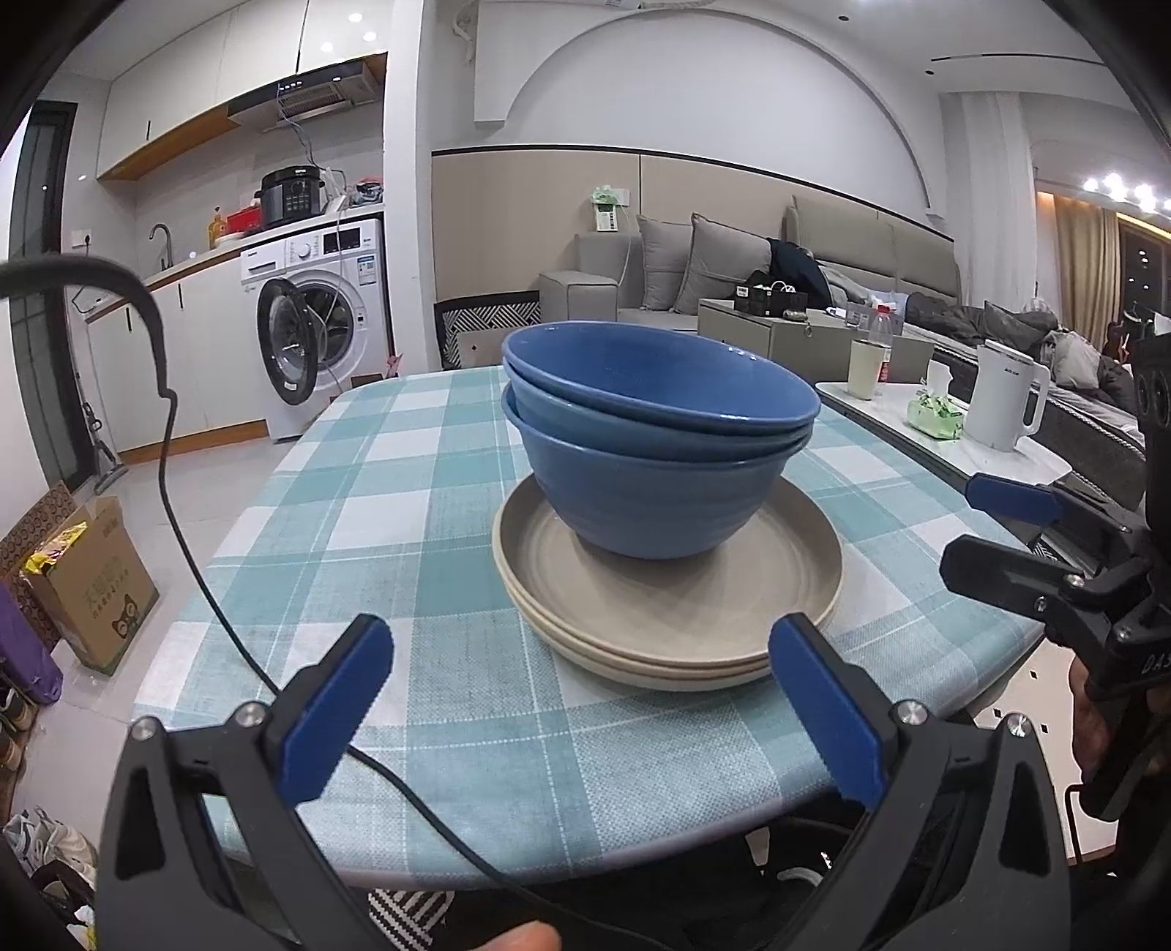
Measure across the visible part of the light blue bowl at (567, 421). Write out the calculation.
Real size ≈ 11.7 cm
Edges: (514, 397), (777, 452)
Apparent size = √((777 - 514)² + (452 - 397)²) = 269 px
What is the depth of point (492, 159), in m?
1.743
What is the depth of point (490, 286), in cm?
206.7
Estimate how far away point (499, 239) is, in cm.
195.6
